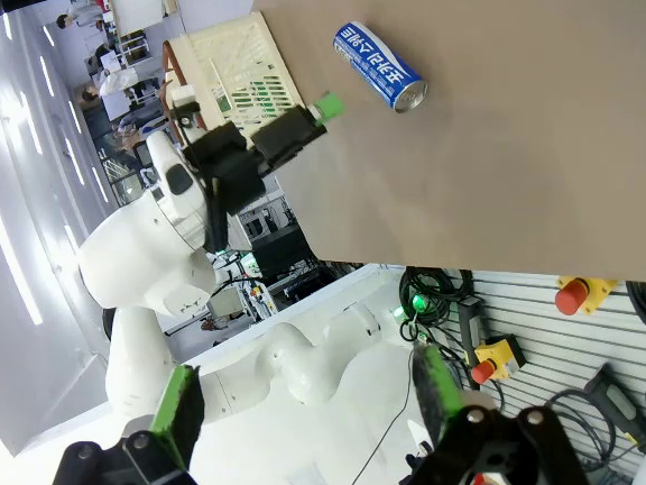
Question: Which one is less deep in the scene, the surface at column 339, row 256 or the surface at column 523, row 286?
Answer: surface at column 523, row 286

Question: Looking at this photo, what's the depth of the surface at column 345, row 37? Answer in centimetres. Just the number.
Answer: 45.0

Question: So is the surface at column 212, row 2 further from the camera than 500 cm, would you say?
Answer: No.

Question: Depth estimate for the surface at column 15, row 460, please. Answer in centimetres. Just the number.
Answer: 149.4

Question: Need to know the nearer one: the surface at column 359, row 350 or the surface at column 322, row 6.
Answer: surface at column 322, row 6

